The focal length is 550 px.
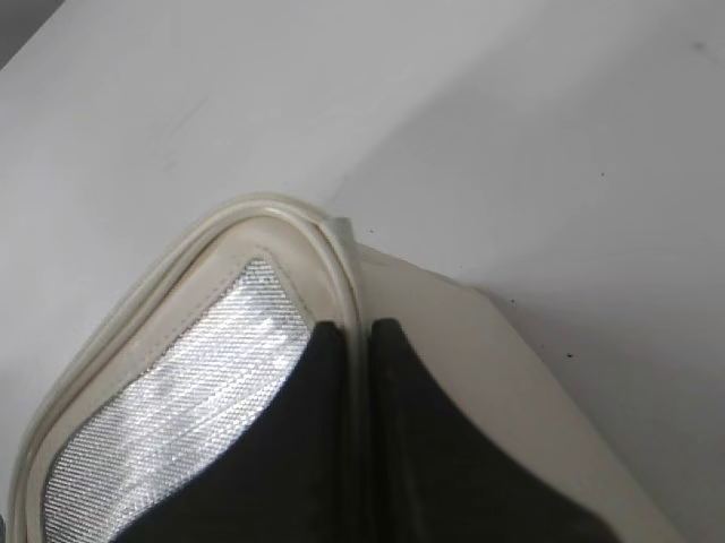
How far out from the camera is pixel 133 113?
1.250 feet

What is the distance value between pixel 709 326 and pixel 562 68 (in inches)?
4.51

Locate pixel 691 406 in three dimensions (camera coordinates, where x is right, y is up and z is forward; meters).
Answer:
(0.102, -0.049, 0.176)

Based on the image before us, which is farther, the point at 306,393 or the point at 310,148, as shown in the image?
the point at 310,148

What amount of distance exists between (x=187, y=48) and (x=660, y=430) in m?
0.342

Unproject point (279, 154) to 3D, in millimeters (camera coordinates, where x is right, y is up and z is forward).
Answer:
(-46, 52, 299)

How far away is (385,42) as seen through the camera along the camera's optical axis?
0.281m

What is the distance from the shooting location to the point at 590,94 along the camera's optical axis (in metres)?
0.220

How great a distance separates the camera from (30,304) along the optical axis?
0.383m

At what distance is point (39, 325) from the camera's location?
0.371 meters

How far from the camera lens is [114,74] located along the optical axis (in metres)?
0.408

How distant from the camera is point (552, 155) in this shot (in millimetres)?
221

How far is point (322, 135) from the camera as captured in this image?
0.941 feet

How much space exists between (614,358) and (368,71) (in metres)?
0.177

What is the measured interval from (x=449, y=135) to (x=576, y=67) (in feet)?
0.187

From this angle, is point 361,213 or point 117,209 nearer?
point 361,213

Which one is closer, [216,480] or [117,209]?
[216,480]

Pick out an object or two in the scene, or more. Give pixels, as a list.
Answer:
- bag (341, 265)
